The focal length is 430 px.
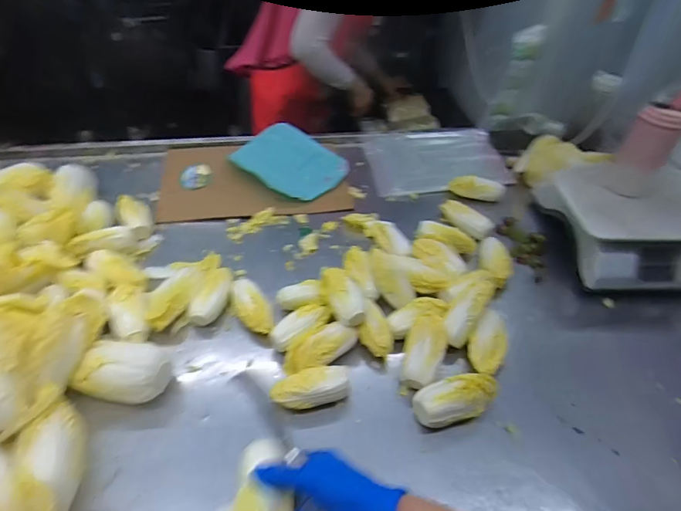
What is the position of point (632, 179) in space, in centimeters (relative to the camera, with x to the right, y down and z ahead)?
(53.6, -14.0, 79.1)

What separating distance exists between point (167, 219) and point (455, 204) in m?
0.617

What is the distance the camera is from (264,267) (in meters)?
0.837

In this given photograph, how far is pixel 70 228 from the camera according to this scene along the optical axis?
780 millimetres

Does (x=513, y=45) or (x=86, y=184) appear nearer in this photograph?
(x=86, y=184)

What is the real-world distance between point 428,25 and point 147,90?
1.643 m

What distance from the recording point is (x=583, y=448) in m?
0.601

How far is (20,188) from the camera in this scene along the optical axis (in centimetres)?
87.7

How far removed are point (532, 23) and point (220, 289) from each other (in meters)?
1.004

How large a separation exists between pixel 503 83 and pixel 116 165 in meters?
1.020

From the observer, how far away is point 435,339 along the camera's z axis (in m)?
0.658

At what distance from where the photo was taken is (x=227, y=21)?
1.885 m

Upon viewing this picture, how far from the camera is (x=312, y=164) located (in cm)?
105.7

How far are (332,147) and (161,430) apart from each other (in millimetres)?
786

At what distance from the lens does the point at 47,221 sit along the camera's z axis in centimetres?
75.7

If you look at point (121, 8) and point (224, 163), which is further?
point (121, 8)

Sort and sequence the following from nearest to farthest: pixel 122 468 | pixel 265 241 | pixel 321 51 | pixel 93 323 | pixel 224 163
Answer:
pixel 122 468
pixel 93 323
pixel 265 241
pixel 224 163
pixel 321 51

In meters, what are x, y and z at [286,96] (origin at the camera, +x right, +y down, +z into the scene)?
(-0.162, -0.473, 1.284)

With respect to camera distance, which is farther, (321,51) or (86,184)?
(321,51)

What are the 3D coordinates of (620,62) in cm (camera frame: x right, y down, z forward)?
(66.2, -45.7, 101.9)

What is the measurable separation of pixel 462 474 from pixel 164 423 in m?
0.409

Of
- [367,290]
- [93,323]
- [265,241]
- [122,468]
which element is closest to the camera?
[122,468]

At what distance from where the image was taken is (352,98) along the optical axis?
1.368m
